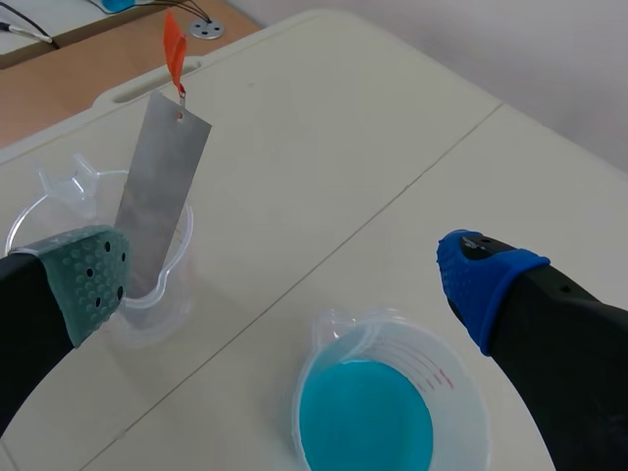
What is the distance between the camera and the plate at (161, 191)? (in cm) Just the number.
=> 22
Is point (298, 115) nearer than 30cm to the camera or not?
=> No.
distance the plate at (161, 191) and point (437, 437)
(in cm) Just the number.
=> 21
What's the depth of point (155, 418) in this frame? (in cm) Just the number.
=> 24
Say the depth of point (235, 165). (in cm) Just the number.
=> 36
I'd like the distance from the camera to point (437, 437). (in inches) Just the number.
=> 9
